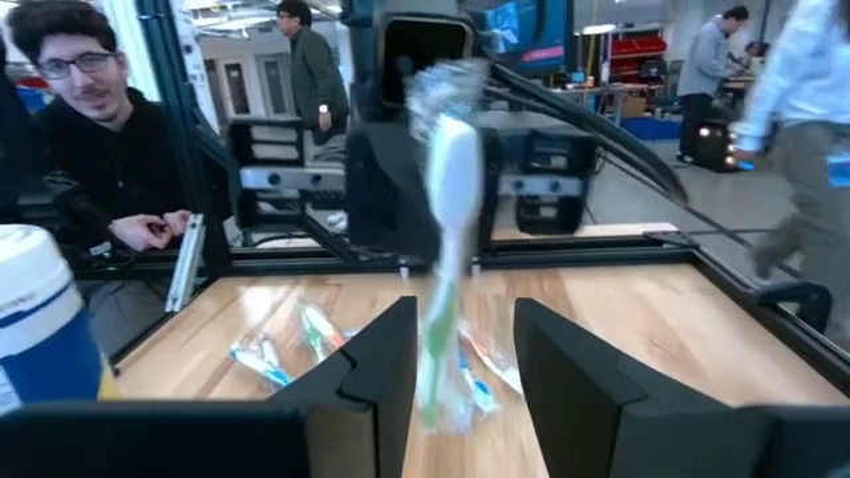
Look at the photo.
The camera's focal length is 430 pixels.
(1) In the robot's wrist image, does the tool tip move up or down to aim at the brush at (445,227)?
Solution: up
